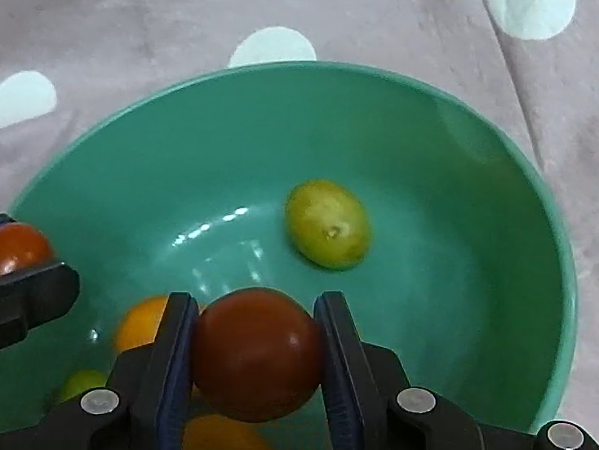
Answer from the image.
Depth comparison of the green bowl and the darker red tomato: the farther is the green bowl.
The yellow-green fruit is approximately 3.9 cm in width.
